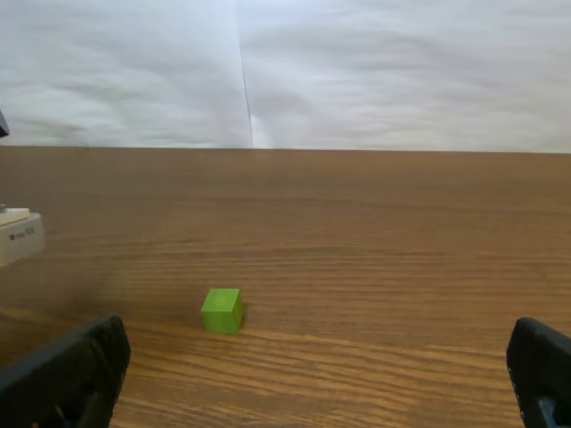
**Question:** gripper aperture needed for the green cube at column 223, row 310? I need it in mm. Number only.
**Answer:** 33

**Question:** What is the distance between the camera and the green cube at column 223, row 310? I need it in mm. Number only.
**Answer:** 319

